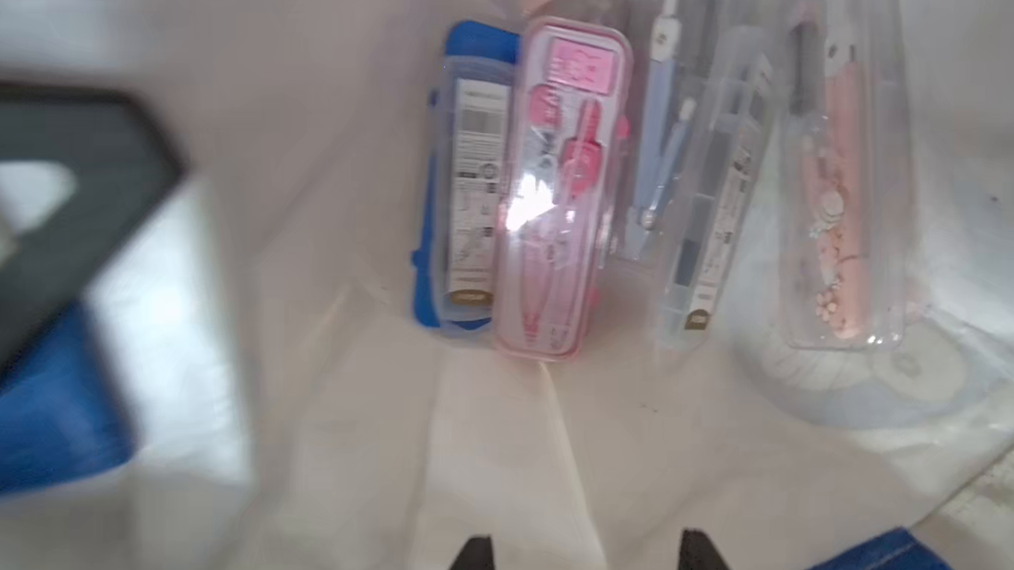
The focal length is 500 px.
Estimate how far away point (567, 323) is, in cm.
25.1
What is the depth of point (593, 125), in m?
0.214
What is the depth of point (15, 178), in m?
0.075
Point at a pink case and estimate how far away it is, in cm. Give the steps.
Position in the image: (573, 72)
Edges: (533, 358), (580, 23)
Size in pixels = √((580 − 533)² + (358 − 23)²) = 338 px
Actual size ≈ 14.7 cm
Distance = focal length × actual size / size in pixels = 500 × 14.7 / 338 = 21.7 cm
